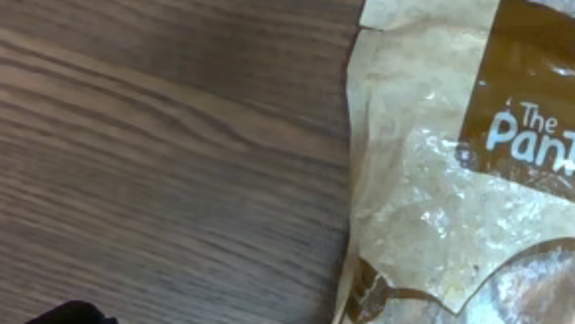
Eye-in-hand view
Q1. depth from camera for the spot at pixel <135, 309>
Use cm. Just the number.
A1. 27.1

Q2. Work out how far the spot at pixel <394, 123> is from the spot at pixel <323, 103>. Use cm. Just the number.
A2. 3.6

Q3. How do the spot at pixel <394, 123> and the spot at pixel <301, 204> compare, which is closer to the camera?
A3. spot at pixel <394, 123>

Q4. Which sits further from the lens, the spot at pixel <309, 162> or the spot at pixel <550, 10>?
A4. spot at pixel <309, 162>

